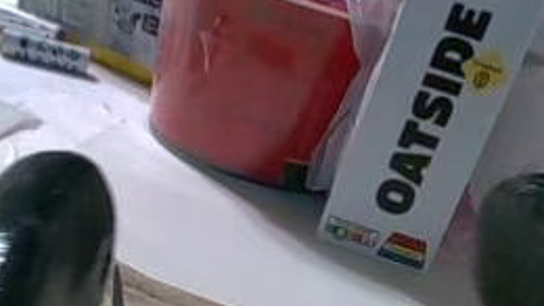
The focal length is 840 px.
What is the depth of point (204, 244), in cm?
29.5
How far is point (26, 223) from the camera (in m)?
0.08
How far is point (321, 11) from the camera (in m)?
0.33
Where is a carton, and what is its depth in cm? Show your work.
Pixel: (469, 11)
Edges: (370, 84), (491, 130)
Span in pixels = sqrt((491 - 370)**2 + (130 - 84)**2) = 129 px
Physical span ~ 4.6 cm
Depth = focal length * physical span / span in pixels = 840 * 4.6 / 129 = 30.0 cm
